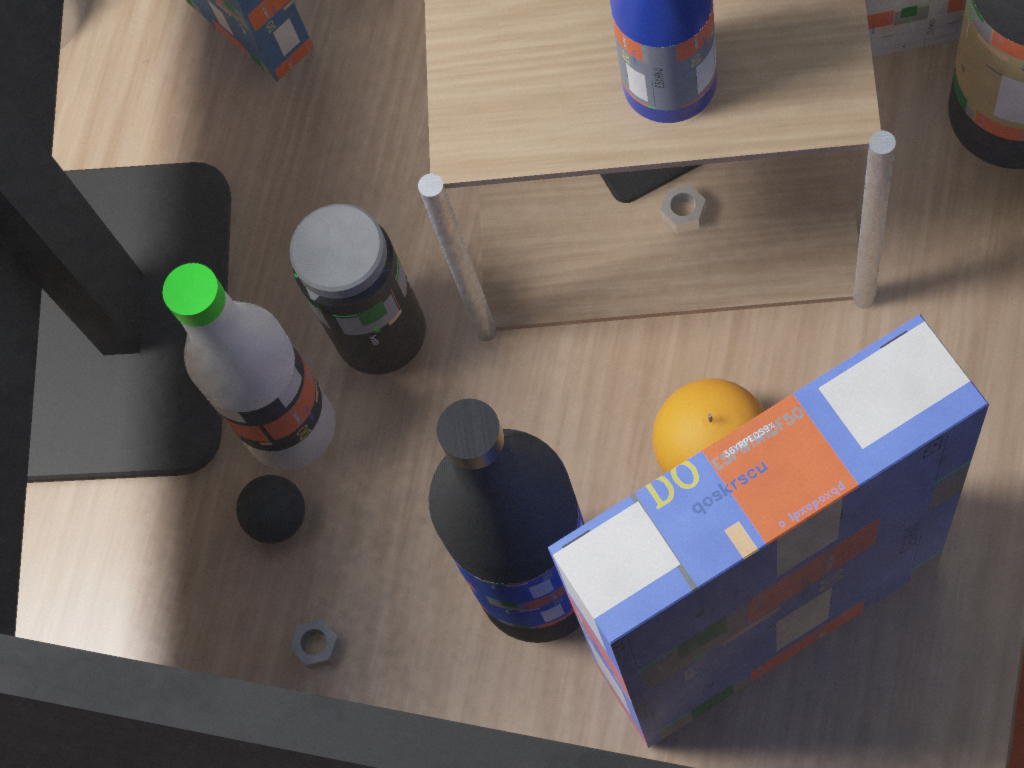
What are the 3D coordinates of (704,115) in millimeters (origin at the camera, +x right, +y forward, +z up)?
(104, 1052, 144)

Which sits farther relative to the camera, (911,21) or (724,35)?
(911,21)

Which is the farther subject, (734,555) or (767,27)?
(767,27)

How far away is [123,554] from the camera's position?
1.24 metres

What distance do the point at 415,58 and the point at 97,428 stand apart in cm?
33.1

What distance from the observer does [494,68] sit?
3.536 ft

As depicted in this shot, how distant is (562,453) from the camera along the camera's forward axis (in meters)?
1.23

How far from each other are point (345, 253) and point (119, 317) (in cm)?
18.6

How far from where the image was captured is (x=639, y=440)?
122.7 cm

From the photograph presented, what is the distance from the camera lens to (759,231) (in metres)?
1.26

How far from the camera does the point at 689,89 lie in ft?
3.36

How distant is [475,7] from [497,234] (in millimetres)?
219

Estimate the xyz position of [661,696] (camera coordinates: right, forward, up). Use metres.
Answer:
(0.080, 1.053, -0.168)

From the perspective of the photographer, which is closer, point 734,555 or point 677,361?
point 734,555

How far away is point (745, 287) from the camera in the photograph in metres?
1.25

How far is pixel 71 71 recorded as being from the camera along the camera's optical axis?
137.0 cm

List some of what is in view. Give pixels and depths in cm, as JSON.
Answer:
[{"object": "ball", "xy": [270, 509], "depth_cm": 119.8}, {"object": "bottle", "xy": [250, 371], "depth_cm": 110.7}]

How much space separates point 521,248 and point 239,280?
0.19 m
